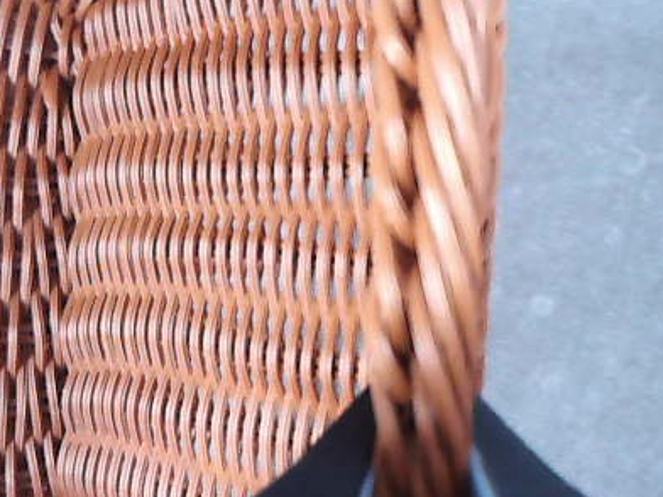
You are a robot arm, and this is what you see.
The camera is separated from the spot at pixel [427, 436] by 0.096 metres.
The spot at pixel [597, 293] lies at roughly 0.344 metres from the camera.
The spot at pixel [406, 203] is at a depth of 0.098 metres.
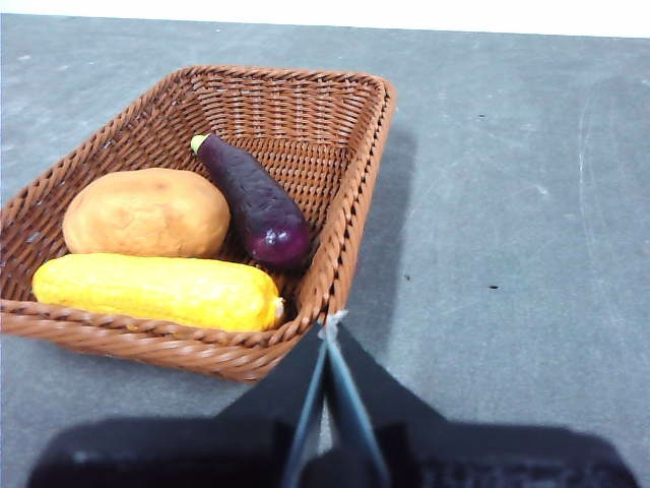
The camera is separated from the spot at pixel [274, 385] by 0.089 metres.
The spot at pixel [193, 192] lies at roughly 0.250 metres from the camera.
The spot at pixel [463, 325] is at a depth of 0.264 metres.
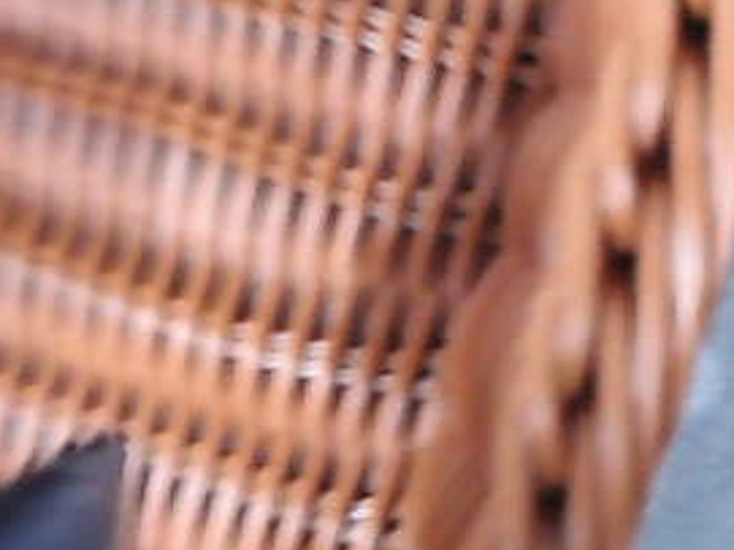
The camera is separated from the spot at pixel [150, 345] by 0.187 metres.
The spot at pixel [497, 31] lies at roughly 0.165 metres from the camera.
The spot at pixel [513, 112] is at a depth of 0.165 metres.
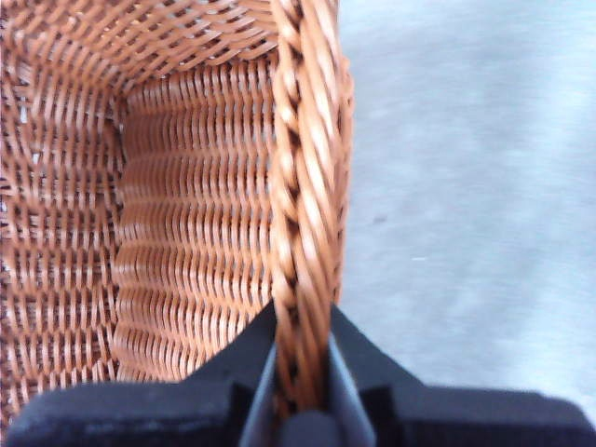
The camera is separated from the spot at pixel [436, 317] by 0.251 metres.
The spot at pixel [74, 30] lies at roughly 0.189 metres from the camera.
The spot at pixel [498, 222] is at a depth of 0.250 metres.
